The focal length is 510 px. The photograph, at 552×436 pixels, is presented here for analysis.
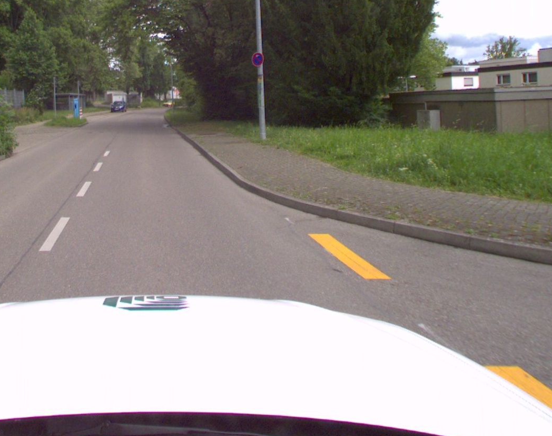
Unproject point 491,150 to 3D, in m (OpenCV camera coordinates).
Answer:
(3.45, -1.21, 9.75)

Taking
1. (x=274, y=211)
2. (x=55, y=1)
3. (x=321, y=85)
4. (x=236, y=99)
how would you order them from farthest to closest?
(x=55, y=1), (x=236, y=99), (x=321, y=85), (x=274, y=211)

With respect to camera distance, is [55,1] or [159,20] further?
[55,1]

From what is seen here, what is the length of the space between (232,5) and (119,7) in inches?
255

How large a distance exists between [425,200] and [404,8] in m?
11.4

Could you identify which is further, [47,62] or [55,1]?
[55,1]

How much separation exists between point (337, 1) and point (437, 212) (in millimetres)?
11900

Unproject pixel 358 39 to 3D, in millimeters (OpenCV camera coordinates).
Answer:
(2613, -5619, 16877)

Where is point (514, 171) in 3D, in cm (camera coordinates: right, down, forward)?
(336, -77, 871)

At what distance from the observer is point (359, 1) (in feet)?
56.2

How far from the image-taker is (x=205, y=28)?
2653cm

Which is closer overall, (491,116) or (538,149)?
(538,149)

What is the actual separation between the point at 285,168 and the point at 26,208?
5.24m

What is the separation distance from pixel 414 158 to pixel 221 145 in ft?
22.7

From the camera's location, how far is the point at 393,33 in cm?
1714

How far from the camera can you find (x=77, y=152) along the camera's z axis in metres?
14.6

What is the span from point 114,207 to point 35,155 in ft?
26.3

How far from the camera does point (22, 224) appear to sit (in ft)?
19.6

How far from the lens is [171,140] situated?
1920 cm

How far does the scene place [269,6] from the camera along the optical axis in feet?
59.4

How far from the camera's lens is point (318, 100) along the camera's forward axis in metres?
19.0

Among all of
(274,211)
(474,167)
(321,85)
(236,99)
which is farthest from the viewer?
(236,99)

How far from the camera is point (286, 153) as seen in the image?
12.6m
